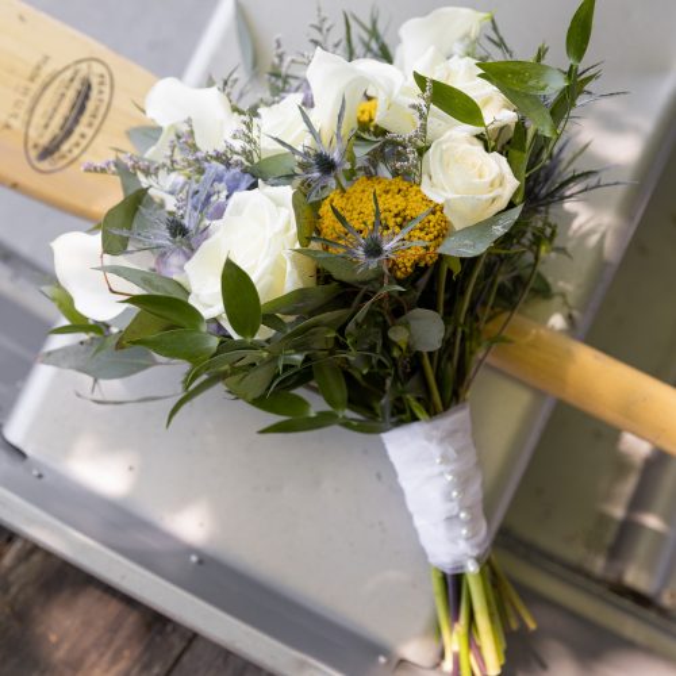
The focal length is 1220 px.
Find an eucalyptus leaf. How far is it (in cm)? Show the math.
Pixel: (99, 358)
Opposite edges: (41, 356), (156, 361)
Span in the image = √((156 − 41)² + (361 − 356)²) = 115 px
Actual span ≈ 8.1 cm
Depth = focal length × actual span / span in the image = 1220 × 8.1 / 115 = 85.9 cm
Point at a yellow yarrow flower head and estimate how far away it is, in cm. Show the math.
Pixel: (383, 225)
Opposite edges: (319, 212), (445, 235)
Span in the image = √((445 − 319)² + (235 − 212)²) = 128 px
Actual span ≈ 7.5 cm
Depth = focal length × actual span / span in the image = 1220 × 7.5 / 128 = 71.5 cm
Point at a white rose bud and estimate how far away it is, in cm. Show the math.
Pixel: (250, 250)
Opposite edges: (194, 304), (292, 208)
Span in the image = √((292 − 194)² + (304 − 208)²) = 137 px
Actual span ≈ 8.0 cm
Depth = focal length × actual span / span in the image = 1220 × 8.0 / 137 = 71.2 cm
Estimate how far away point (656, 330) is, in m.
1.270
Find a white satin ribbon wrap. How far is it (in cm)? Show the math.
Pixel: (442, 487)
Opposite edges: (426, 421), (463, 571)
Span in the image = √((463 − 426)² + (571 − 421)²) = 154 px
Actual span ≈ 11.3 cm
Depth = focal length × actual span / span in the image = 1220 × 11.3 / 154 = 89.5 cm
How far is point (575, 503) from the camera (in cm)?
127.2
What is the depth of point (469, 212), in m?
0.723
